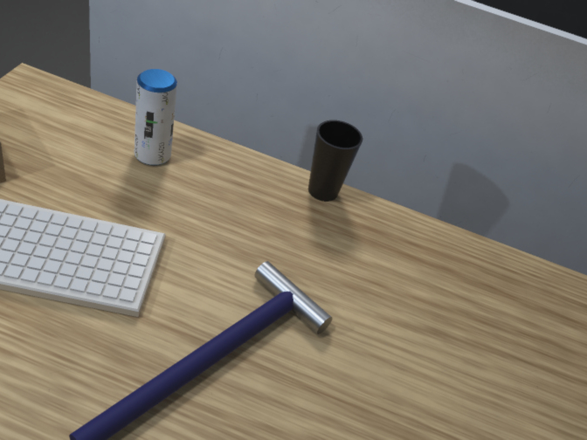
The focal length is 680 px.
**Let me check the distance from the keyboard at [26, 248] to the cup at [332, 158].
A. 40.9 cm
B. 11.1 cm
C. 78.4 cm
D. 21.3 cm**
A

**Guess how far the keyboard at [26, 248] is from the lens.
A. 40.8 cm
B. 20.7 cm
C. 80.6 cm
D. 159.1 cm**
C

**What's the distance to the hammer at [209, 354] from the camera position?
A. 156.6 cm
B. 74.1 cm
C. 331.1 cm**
B

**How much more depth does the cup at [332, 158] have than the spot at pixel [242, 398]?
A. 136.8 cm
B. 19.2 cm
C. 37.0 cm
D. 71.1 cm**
B

